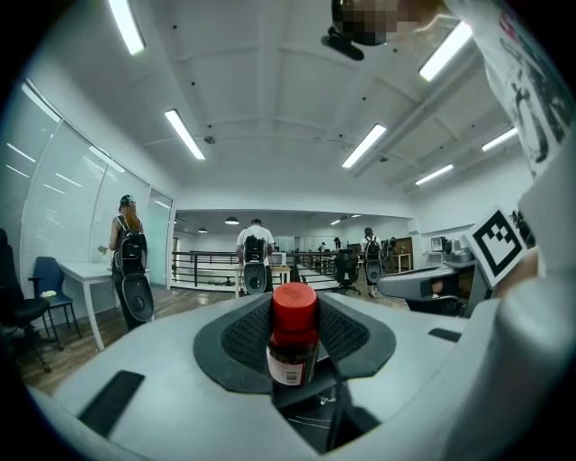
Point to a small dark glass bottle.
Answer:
[292, 338]

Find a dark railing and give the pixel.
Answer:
[202,268]

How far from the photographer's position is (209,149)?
286.0 centimetres

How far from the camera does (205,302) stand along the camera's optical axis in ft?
7.51

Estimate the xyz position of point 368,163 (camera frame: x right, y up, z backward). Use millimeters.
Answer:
(2167, 1822, -3286)

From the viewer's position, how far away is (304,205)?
3629 mm

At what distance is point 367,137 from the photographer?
1812 mm

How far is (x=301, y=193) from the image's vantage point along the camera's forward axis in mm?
3677

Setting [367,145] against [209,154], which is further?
[209,154]

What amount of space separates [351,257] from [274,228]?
11.862 ft

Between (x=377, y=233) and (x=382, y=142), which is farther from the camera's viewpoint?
(x=377, y=233)

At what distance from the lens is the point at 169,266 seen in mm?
2758

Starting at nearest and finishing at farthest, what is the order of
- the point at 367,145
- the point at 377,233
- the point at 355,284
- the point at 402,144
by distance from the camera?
the point at 367,145
the point at 402,144
the point at 355,284
the point at 377,233

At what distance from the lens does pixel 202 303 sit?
2176 millimetres

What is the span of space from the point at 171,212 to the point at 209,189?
1197 mm

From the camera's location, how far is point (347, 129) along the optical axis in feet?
8.31

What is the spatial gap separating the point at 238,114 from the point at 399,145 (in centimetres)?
381.8

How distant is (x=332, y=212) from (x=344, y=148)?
176.3 cm

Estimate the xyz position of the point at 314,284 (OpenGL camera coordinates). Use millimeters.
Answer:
(660, -1595, -3623)
